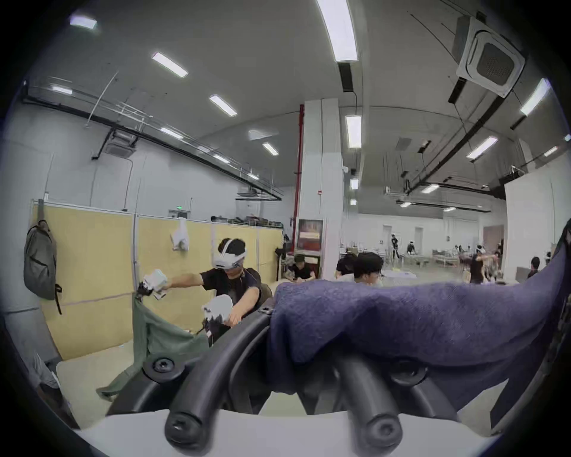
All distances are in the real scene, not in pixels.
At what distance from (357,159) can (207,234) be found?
7.849 m

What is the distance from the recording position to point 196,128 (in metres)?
5.707

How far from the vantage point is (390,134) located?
5.015 metres

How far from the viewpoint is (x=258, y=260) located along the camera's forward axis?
2.879m

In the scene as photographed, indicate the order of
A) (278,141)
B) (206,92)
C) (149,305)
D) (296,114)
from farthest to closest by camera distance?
(278,141)
(296,114)
(206,92)
(149,305)

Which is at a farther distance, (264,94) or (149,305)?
(264,94)

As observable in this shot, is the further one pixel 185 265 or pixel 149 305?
pixel 185 265

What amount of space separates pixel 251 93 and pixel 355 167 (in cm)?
654.7

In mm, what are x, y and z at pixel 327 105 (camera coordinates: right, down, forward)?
(1230, -3585, 3982)

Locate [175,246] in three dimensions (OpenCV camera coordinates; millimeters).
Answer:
(-1080, 172, 1428)

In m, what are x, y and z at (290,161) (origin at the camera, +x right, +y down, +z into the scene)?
(0.255, -3.555, 8.492)

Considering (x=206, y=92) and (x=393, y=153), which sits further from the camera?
(x=393, y=153)

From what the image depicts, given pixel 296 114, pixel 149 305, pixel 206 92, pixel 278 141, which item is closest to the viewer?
pixel 149 305

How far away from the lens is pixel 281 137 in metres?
6.355

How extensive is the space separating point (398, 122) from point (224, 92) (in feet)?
18.680

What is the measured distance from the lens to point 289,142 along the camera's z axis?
21.798ft

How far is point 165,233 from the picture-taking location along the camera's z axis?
136.1cm

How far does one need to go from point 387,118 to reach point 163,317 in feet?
22.982

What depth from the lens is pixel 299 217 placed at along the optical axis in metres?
3.900

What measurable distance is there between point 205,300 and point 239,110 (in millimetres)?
5832

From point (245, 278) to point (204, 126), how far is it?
275.25 inches

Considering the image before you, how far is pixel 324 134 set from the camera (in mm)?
3999

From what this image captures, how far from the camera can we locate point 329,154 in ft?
12.949
